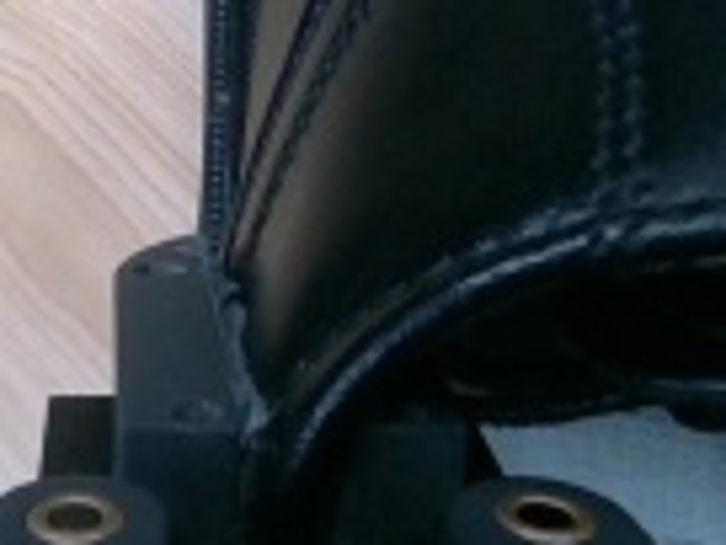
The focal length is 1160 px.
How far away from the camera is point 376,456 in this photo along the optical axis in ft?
0.274

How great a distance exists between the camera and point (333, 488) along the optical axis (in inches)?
3.25

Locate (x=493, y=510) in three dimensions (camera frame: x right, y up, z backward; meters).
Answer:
(0.008, -0.015, -0.077)

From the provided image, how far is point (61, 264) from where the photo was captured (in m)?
0.227

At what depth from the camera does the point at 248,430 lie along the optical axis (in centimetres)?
8.3

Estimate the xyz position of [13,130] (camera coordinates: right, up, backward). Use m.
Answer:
(-0.074, 0.030, -0.237)

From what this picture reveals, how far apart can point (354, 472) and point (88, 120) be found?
0.166 meters

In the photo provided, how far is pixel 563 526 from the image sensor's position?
0.255 feet

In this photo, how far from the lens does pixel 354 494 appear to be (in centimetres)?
8.3

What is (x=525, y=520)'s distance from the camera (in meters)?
0.078

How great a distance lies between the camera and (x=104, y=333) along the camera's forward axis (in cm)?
22.1

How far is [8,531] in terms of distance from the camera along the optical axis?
0.069 m

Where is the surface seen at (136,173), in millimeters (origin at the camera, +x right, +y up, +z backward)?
(-45, 20, -226)
